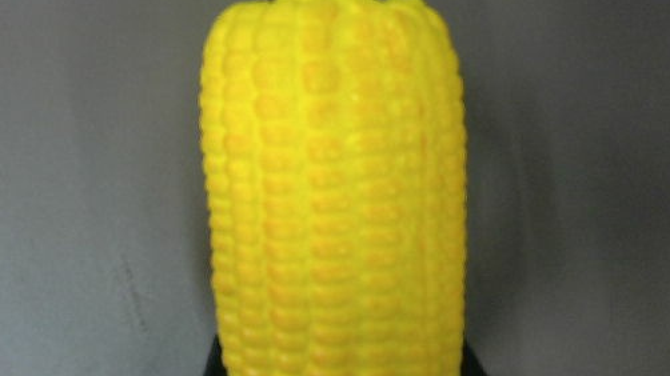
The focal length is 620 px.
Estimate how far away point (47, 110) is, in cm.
14.8
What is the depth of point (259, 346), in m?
0.116
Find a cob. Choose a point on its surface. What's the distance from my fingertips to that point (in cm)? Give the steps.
Where the fingertips would meet: pixel (336, 366), depth ≈ 16.0 cm
Cob: pixel (334, 136), depth ≈ 10.5 cm
Forward = object depth - fingertip depth = 10.5 - 16.0 = -5.5 cm
Right of the fingertips ≈ -0.4 cm
Down from the fingertips ≈ -5.9 cm
Straight-line distance = √(forward² + right² + down²) = √((-5.5)² + (-0.4)² + (-5.9)²) = 8.1 cm
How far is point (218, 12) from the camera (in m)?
0.147
